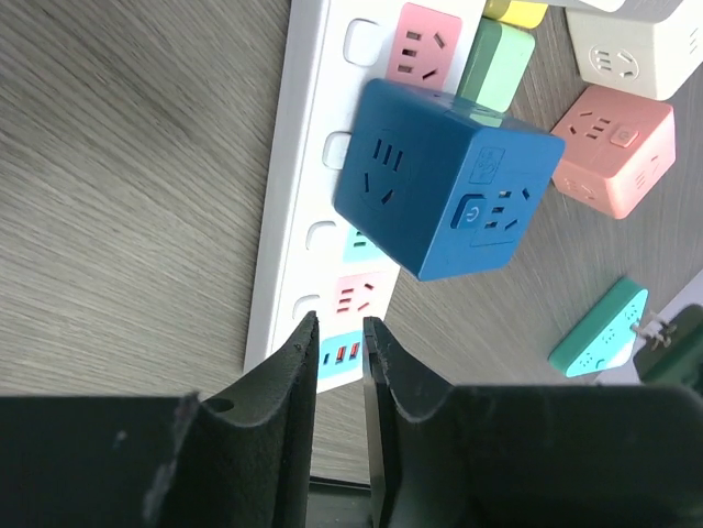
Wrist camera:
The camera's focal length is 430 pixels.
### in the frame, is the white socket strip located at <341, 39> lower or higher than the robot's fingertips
Higher.

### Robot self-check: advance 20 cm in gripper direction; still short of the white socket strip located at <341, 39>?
Nope.

